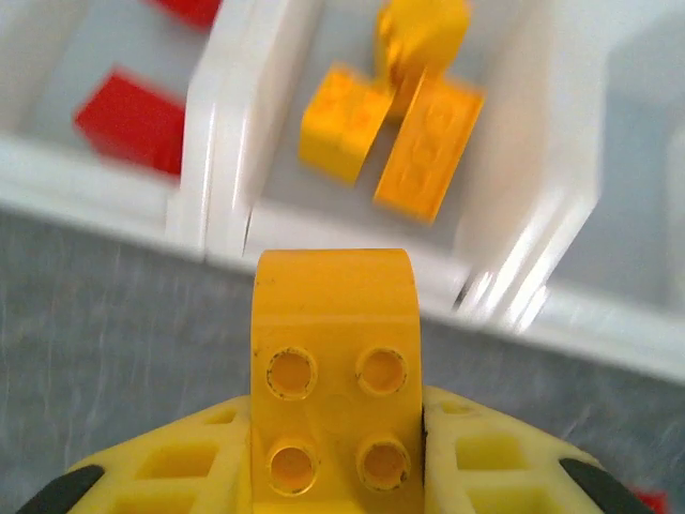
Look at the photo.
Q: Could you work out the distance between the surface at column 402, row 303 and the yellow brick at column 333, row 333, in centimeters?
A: 1.5 centimeters.
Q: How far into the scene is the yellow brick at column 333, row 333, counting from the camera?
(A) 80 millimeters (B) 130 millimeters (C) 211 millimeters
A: A
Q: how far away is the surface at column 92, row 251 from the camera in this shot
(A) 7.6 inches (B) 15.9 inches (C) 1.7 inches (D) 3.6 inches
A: A
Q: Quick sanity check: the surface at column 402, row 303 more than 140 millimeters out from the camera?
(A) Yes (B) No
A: B
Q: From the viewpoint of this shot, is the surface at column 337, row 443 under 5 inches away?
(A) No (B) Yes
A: B
